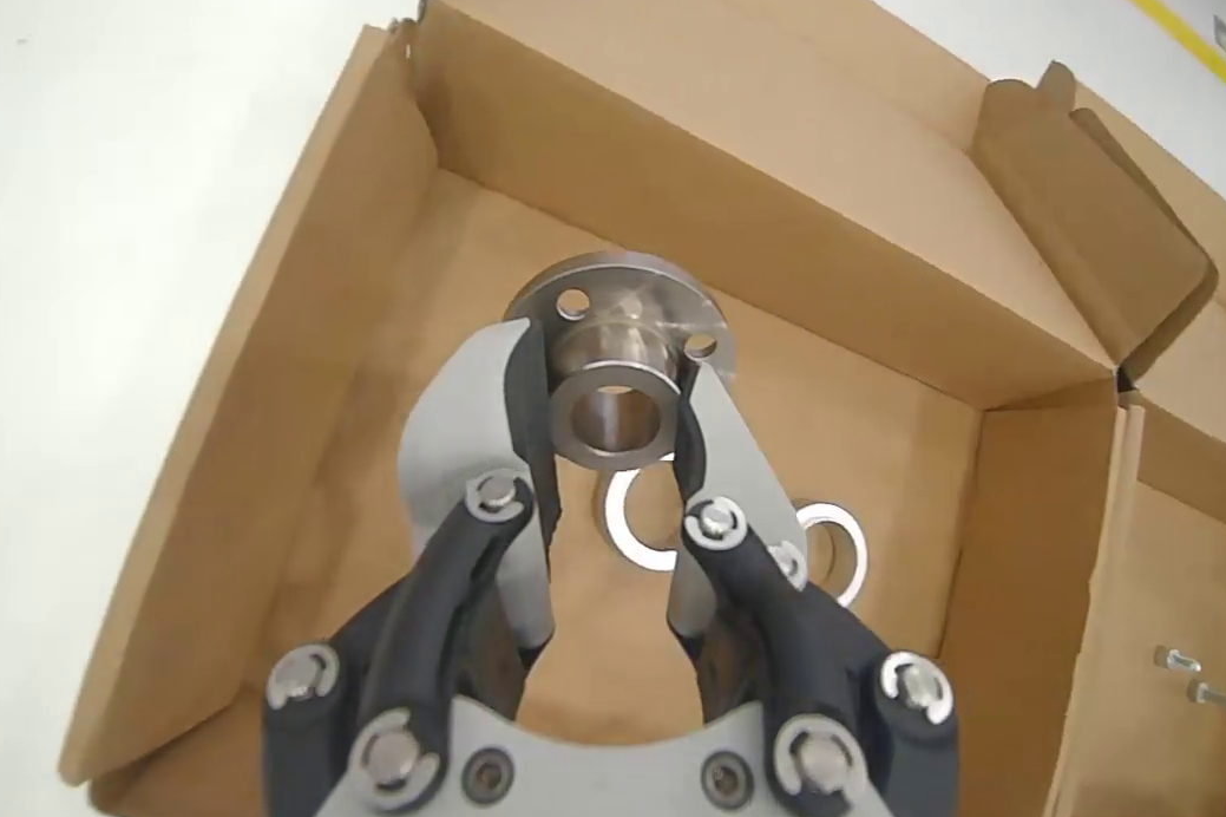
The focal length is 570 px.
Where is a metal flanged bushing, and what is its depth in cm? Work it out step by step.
Position in the image: (623, 321)
Opposite edges: (593, 254), (665, 452)
Apparent span = √((665 − 593)² + (452 − 254)²) = 211 px
Real span ≈ 4.7 cm
Depth = focal length × real span ÷ apparent span = 570 × 4.7 ÷ 211 = 12.7 cm
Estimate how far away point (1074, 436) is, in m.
0.24
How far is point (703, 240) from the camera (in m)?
0.23
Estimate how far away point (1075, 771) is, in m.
0.21
